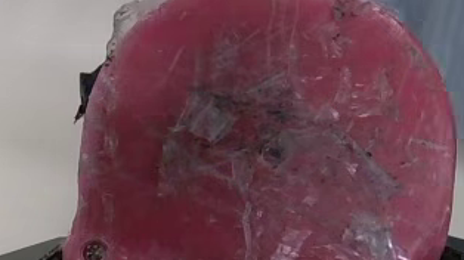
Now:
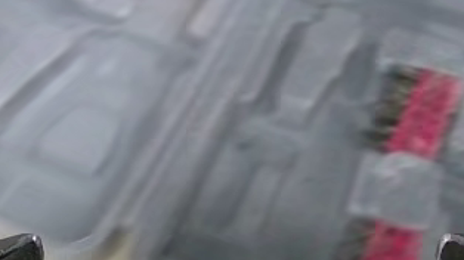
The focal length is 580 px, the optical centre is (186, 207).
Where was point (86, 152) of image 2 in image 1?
hidden
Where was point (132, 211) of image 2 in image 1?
hidden
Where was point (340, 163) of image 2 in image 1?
out of view
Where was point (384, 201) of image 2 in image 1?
out of view
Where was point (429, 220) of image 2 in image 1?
out of view
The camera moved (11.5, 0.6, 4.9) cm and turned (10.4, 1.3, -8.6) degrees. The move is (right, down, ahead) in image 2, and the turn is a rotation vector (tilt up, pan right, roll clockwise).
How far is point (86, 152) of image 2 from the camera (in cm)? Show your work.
Match in image 1: hidden, so can't triangulate
Depth ≈ 21.9 cm
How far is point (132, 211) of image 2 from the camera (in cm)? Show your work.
Match in image 1: hidden, so can't triangulate
Depth ≈ 19.5 cm
